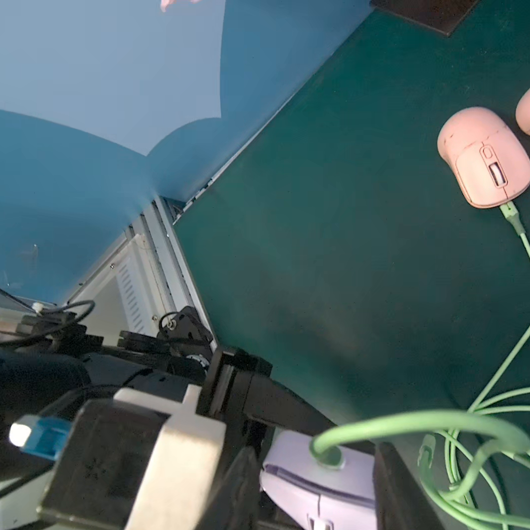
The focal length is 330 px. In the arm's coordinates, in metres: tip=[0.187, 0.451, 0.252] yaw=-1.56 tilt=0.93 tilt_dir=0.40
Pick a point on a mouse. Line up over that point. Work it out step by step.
Mouse: at (482, 150)
Going straight down, the gripper lands at: (430, 439)
Error right in the picture ≈ 0.078 m
Error up in the picture ≈ 0.233 m
Picture right, in the arm's axes = (cos(yaw), sin(yaw)) = (cos(-1.56), sin(-1.56)) = (0.011, -1.000)
Picture up, in the arm's axes = (-sin(yaw), cos(yaw)) = (1.000, 0.011)
Move = error right × picture right + error up × picture up = 0.078 × (0.011, -1.000) + 0.233 × (1.000, 0.011) = (0.234, -0.075) m
New position = tip + move = (0.187, 0.451) + (0.234, -0.075) = (0.421, 0.376) m
Length of the move = √(0.234² + (-0.075)²) = 0.246 m
Lined up before the move (within 0.02 m)? 0.246 ≥ 0.02, so no
